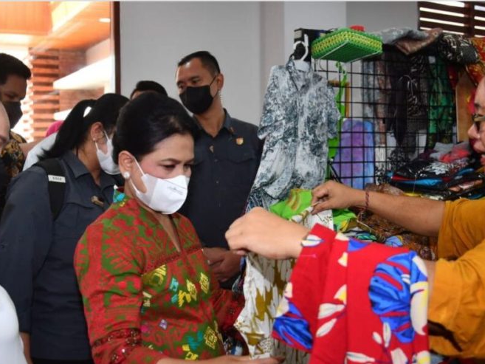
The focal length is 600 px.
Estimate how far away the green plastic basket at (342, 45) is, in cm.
234.4
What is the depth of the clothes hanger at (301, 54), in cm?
243.2
